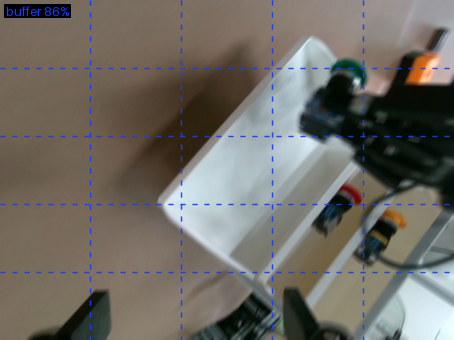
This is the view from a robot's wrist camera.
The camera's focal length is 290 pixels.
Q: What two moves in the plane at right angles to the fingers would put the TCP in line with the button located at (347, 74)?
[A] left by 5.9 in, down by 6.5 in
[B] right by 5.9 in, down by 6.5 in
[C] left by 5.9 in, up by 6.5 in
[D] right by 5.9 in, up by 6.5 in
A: [D] right by 5.9 in, up by 6.5 in
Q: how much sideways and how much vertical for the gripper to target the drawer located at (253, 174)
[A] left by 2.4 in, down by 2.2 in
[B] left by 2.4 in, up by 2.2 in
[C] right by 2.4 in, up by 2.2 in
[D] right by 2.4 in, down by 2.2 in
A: [C] right by 2.4 in, up by 2.2 in
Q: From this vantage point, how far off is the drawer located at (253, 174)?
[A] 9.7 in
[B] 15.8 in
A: [B] 15.8 in
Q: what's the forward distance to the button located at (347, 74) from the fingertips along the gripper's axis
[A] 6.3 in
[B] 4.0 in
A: [A] 6.3 in
